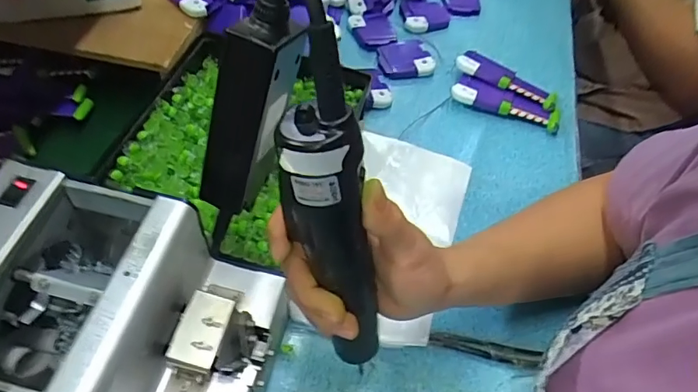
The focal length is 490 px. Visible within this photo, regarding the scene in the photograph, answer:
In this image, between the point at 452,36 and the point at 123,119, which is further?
the point at 452,36

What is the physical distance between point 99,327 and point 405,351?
0.772 feet

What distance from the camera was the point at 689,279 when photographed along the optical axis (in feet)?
0.795

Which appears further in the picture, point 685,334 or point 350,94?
point 350,94

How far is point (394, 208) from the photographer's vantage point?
246mm

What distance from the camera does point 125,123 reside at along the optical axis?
1.699 ft

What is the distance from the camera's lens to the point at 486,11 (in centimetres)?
73.3

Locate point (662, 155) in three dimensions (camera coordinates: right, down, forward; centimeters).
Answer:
(20.5, -2.6, 33.1)

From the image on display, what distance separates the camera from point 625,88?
0.906 metres

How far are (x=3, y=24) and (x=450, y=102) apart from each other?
1.616 ft

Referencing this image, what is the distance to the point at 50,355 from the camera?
330mm

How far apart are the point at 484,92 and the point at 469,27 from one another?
0.178 metres

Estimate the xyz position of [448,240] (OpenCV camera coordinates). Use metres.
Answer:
(0.092, 0.042, 0.462)

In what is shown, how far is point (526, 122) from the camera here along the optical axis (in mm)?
575

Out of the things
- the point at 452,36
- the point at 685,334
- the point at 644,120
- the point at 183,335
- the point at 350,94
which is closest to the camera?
the point at 685,334

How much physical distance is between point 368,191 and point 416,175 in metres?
0.282

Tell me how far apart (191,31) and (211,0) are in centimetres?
4.4

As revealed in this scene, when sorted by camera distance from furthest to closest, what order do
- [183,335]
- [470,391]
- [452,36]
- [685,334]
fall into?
1. [452,36]
2. [470,391]
3. [183,335]
4. [685,334]

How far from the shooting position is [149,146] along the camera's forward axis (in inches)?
17.09

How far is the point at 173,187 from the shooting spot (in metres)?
0.407

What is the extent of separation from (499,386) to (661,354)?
6.94 inches

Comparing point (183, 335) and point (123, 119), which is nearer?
point (183, 335)

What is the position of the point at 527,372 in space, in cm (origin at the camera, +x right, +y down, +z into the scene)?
(14.1, 14.0, 39.4)
